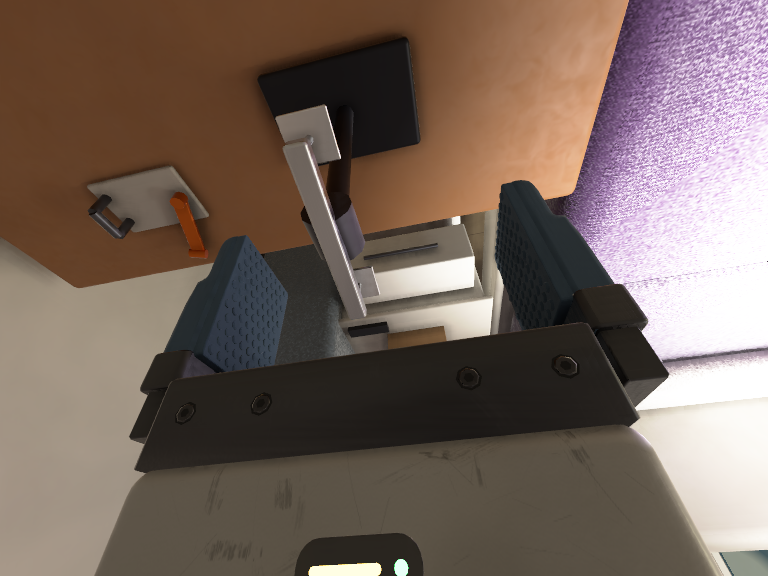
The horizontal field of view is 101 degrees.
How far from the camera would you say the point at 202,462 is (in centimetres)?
6.2

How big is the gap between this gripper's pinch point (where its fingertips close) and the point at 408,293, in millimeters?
1040

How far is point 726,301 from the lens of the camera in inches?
41.24

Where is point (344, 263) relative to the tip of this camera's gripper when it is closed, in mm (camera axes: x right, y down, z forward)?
(-28, -2, 110)

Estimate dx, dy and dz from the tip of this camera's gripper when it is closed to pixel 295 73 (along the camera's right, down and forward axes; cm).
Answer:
(-9.9, -22.8, 23.2)

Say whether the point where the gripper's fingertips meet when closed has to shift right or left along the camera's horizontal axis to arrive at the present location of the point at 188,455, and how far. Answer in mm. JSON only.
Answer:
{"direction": "left", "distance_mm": 36}

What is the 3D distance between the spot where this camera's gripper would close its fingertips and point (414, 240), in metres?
1.032

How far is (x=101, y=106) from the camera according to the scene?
0.392m

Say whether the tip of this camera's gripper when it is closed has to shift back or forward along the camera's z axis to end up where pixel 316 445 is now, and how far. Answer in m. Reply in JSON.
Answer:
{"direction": "back", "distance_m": 0.071}

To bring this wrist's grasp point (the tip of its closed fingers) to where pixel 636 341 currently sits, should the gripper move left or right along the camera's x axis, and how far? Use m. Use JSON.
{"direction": "right", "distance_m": 0.055}

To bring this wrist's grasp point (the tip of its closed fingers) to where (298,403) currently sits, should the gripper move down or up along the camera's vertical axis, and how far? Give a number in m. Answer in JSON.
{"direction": "down", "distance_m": 0.040}

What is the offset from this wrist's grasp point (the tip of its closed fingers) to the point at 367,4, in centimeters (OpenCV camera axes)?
(-1.5, -27.9, 20.1)

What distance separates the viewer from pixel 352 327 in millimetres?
1184

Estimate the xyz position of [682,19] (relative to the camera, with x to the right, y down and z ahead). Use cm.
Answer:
(45.5, -40.9, 48.3)

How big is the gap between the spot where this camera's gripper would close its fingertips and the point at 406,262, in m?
0.958

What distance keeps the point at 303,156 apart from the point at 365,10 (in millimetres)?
259

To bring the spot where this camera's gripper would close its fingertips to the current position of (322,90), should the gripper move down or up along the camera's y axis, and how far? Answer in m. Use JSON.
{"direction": "up", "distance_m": 0.217}

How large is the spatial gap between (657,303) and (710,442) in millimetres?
888

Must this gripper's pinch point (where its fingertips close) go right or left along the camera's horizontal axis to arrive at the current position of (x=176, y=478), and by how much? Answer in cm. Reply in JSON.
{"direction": "left", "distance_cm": 3.7}

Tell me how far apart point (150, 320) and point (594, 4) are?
1.103 metres
